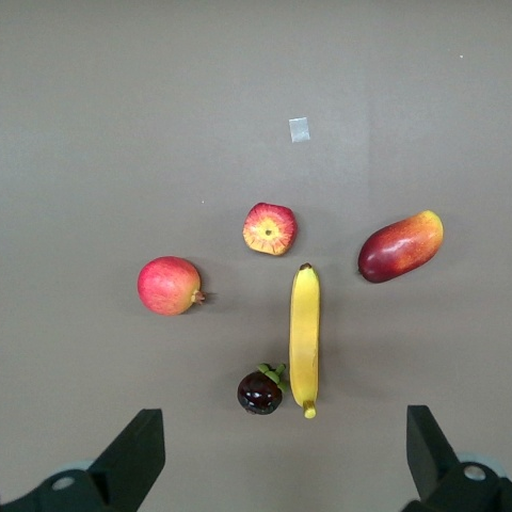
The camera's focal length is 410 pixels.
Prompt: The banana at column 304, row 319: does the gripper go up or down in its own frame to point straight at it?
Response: down

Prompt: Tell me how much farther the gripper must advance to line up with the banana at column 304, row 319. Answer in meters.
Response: roughly 0.376 meters

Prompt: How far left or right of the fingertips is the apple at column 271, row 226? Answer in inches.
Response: 1.6 inches left

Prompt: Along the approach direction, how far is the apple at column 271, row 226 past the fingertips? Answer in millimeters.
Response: roughly 346 millimeters

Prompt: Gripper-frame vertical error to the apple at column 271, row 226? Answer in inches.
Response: 2.9 inches up

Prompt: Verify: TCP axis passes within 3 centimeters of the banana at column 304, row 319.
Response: no

